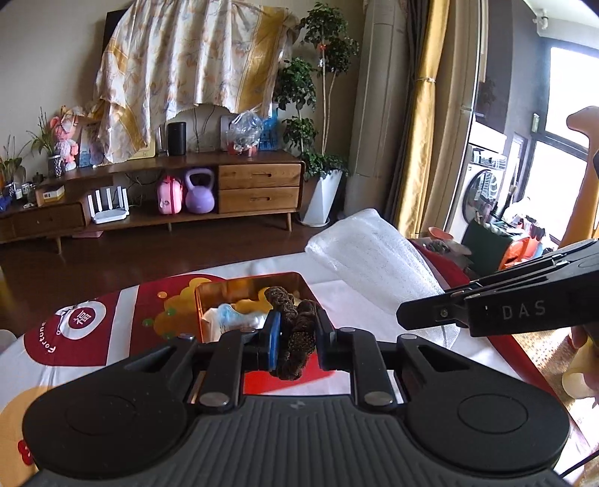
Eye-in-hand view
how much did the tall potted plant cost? can't tell from a photo
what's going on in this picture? a black gripper is holding something dark brown and knobbly over an open box on a table, with a living room behind it.
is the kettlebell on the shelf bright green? no, the kettlebell is purple.
Say the depth of the surface at (164,189). (Unit: meters) Digits only. 1.44
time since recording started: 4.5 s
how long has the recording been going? it's been going for 4.5 seconds.
